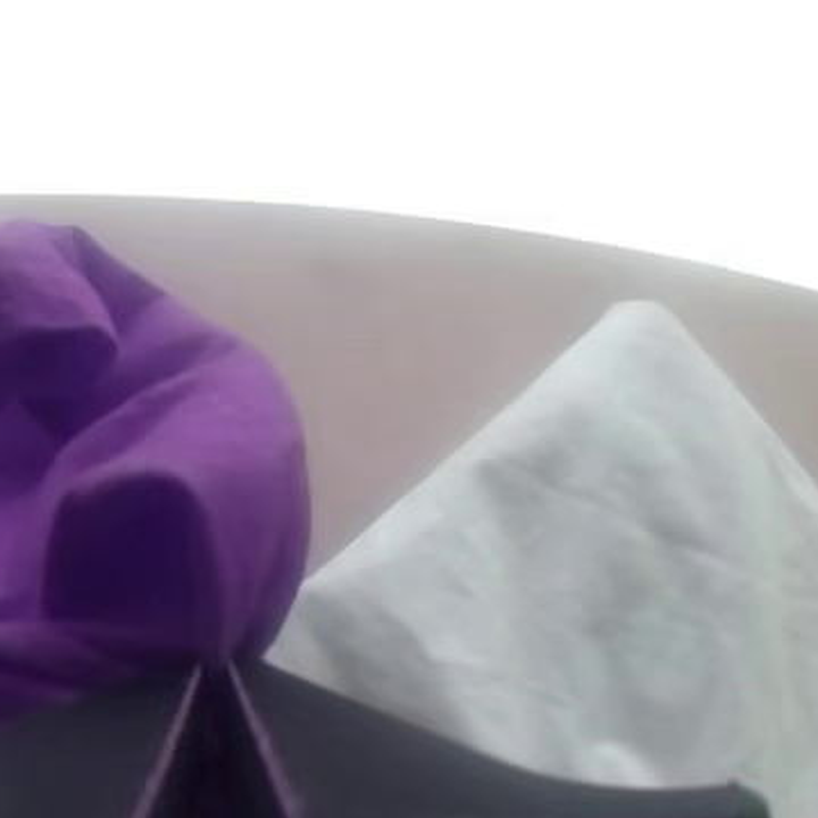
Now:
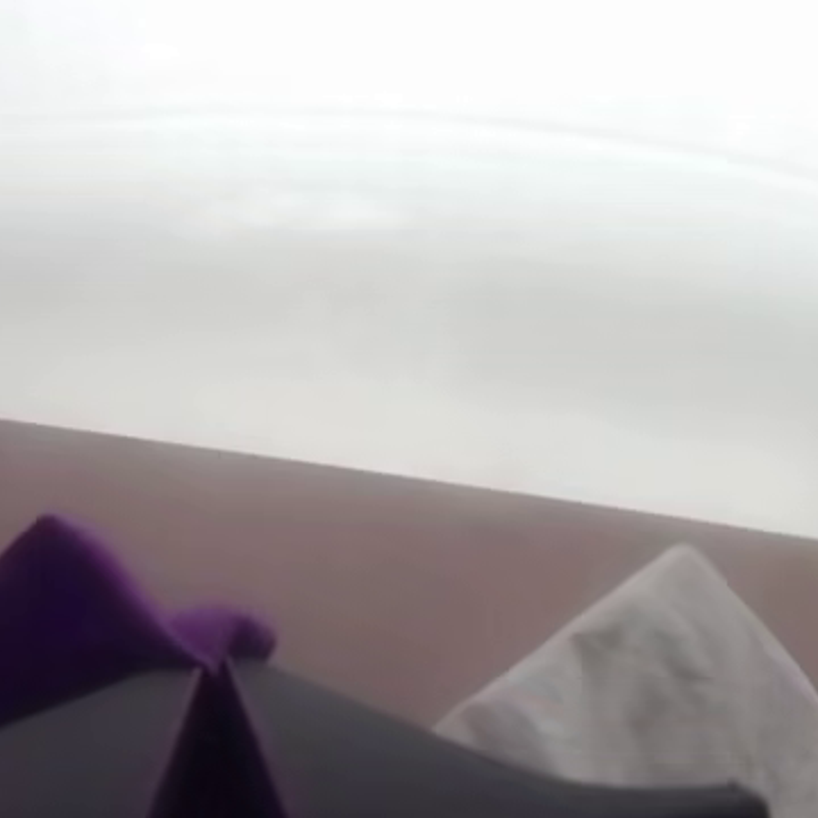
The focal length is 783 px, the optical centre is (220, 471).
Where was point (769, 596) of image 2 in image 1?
[753, 373]
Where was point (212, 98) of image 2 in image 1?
out of view
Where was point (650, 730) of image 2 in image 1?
[621, 638]
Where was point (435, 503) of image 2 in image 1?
[234, 234]
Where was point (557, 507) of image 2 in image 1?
[428, 231]
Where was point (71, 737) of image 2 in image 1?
on the gripper
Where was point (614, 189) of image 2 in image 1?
out of view
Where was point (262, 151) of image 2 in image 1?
out of view
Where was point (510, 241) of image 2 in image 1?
out of view
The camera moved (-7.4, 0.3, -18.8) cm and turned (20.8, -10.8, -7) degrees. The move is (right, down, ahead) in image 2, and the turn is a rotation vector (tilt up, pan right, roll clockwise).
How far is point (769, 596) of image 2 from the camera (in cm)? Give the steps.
In image 1: (753, 373)
Lens distortion: too large to triangulate
Depth by eye ≈ 42.9 cm
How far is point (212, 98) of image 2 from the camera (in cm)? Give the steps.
In image 1: out of view, so can't triangulate
Depth by eye ≈ 54.0 cm
